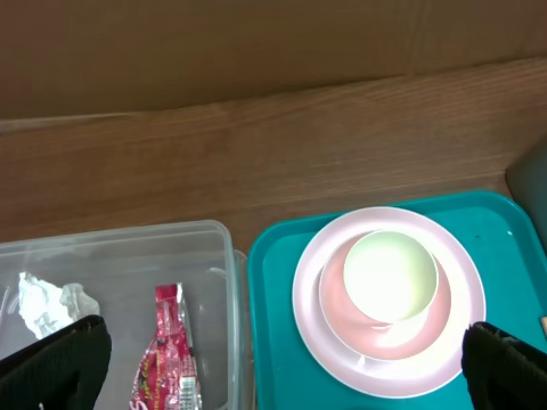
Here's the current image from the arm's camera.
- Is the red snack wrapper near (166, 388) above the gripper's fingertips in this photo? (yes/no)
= no
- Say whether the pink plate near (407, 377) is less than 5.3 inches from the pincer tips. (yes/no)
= no
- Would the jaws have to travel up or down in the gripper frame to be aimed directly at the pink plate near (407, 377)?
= down
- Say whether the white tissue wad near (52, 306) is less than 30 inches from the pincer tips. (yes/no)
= yes
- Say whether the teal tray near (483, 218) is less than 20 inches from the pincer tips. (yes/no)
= yes
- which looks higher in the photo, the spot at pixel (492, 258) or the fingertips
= the spot at pixel (492, 258)
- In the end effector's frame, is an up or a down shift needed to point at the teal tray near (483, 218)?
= down
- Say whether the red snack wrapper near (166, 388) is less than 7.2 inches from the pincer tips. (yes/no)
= no
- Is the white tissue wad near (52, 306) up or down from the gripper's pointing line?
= down
